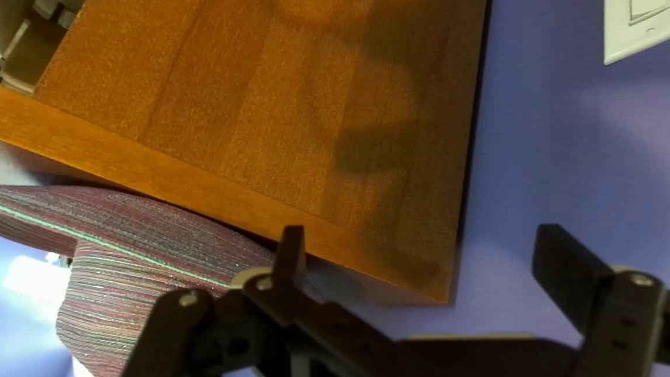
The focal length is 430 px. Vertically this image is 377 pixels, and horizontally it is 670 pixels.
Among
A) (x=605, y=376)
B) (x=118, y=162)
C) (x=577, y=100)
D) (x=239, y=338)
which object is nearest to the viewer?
(x=605, y=376)

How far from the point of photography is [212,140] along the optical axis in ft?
1.09

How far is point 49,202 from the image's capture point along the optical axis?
0.25 meters

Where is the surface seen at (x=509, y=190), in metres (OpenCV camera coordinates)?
(0.182, 0.002, 0.443)

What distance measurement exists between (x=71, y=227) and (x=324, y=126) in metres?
0.22

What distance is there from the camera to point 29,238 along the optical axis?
1.395 feet

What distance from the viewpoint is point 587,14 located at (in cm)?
44.6

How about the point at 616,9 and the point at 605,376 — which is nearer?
the point at 605,376

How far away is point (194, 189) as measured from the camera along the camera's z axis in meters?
0.32

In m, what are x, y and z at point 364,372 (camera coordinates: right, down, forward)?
(0.005, 0.033, 0.077)

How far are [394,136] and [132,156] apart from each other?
246 millimetres

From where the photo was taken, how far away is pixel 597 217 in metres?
0.36

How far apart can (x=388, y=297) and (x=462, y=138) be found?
201 mm

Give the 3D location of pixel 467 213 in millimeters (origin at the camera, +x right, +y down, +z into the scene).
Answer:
(148, 28, 476)

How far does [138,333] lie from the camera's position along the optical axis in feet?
0.99

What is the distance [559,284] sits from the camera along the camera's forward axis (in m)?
0.14

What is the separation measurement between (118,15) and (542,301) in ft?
1.35

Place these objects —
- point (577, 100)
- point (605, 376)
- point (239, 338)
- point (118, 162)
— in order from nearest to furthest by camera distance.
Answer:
point (605, 376) < point (239, 338) < point (118, 162) < point (577, 100)

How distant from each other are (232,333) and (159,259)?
0.15m

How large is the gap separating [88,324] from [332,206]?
203 millimetres

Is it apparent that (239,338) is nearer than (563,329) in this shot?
Yes

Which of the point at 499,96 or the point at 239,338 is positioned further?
the point at 499,96

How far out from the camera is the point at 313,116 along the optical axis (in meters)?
0.39
